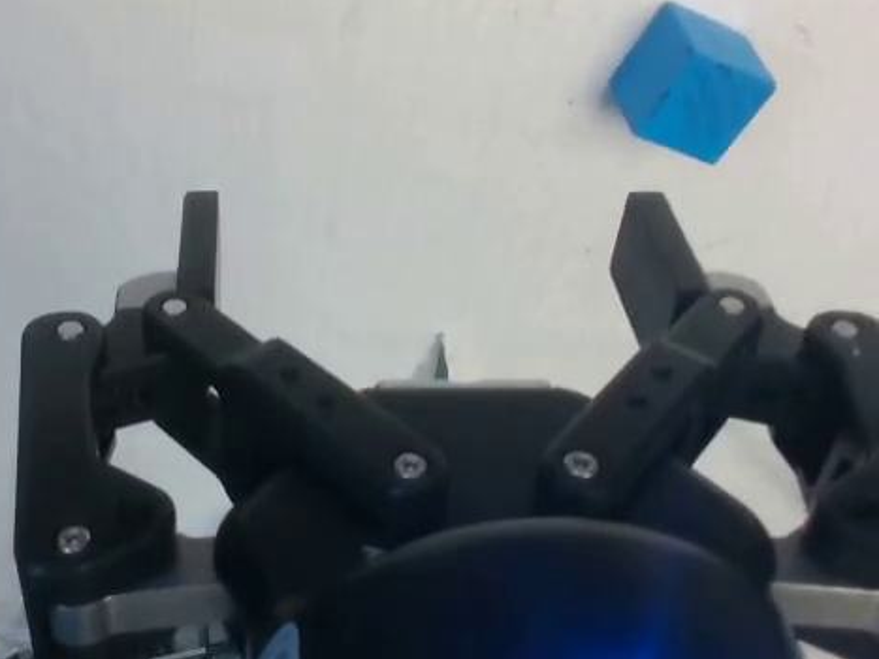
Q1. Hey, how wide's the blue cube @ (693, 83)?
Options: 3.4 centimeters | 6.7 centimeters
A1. 6.7 centimeters

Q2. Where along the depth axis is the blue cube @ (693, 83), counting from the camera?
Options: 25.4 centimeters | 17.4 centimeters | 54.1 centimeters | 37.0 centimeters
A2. 54.1 centimeters

